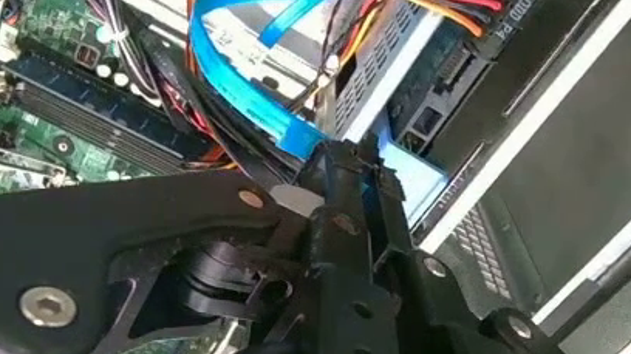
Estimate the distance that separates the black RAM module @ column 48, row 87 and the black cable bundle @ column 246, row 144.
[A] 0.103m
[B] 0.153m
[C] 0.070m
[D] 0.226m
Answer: [A]
